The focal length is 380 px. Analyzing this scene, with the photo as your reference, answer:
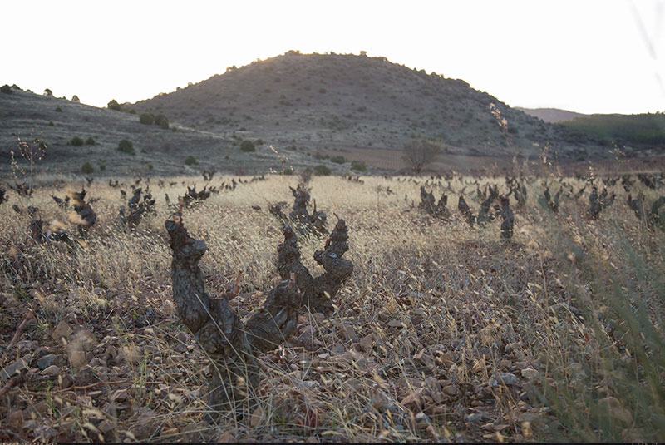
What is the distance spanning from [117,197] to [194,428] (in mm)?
11384

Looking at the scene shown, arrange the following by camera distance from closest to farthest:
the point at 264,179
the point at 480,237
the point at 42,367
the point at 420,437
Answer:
the point at 420,437
the point at 42,367
the point at 480,237
the point at 264,179

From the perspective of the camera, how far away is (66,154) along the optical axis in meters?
24.5

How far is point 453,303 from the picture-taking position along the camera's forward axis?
11.8 ft

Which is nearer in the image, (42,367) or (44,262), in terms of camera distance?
(42,367)

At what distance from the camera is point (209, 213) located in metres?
8.26

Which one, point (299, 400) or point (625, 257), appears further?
point (625, 257)

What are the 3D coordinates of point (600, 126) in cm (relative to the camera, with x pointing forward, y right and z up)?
(5650, 3992, 1423)

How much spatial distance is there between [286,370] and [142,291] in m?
2.29

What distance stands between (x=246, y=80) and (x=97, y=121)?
45.3m

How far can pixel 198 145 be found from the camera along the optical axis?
104 feet

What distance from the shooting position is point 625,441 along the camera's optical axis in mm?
1685

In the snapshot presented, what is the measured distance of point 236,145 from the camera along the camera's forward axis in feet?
108

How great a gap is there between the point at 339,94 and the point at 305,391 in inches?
2919

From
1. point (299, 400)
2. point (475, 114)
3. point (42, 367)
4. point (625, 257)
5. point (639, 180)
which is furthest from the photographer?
point (475, 114)

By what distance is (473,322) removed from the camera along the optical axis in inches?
132

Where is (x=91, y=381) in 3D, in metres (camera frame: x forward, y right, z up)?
(2.56, -1.63, -1.07)

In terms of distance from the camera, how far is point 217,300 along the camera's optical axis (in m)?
2.09

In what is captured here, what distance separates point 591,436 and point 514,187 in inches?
454

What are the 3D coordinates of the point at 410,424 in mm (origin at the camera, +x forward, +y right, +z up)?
(2074, 425, -1104)

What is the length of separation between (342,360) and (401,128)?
58490 mm

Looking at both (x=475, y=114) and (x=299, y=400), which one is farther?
(x=475, y=114)

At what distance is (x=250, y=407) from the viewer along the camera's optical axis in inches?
81.1
